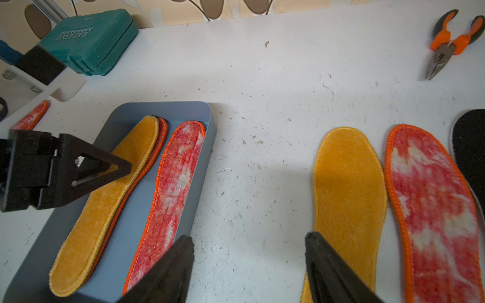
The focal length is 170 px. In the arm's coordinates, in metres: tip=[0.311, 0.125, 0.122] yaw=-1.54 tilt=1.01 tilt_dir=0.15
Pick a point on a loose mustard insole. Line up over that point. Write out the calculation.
Loose mustard insole: at (349, 197)
Spot straight below the gripper: (266, 250)
Offset right in the image ≈ 0.099 m
Offset up in the image ≈ 0.051 m
Image right, in the arm's axes = (cos(yaw), sin(yaw)) = (cos(-1.54), sin(-1.54)) = (0.031, -1.000)
Image up, in the arm's axes = (-sin(yaw), cos(yaw)) = (1.000, 0.031)
Move = offset right × image right + offset up × image up = 0.099 × (0.031, -1.000) + 0.051 × (1.000, 0.031) = (0.054, -0.097) m
New position = tip + move = (0.311, 0.125) + (0.054, -0.097) = (0.365, 0.028) m
Distance to move = √(0.054² + (-0.097)²) = 0.111 m
Lined up already (within 0.02 m)? 0.111 ≥ 0.02, so no
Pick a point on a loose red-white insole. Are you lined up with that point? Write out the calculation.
Loose red-white insole: at (432, 210)
Spot straight below the gripper: (266, 250)
Offset right in the image ≈ 0.172 m
Offset up in the image ≈ 0.034 m
Image right, in the arm's axes = (cos(yaw), sin(yaw)) = (cos(-1.54), sin(-1.54)) = (0.031, -1.000)
Image up, in the arm's axes = (-sin(yaw), cos(yaw)) = (1.000, 0.031)
Move = offset right × image right + offset up × image up = 0.172 × (0.031, -1.000) + 0.034 × (1.000, 0.031) = (0.039, -0.171) m
New position = tip + move = (0.311, 0.125) + (0.039, -0.171) = (0.350, -0.046) m
Distance to move = √(0.039² + (-0.171)²) = 0.175 m
Lined up (within 0.02 m)? 0.175 ≥ 0.02, so no
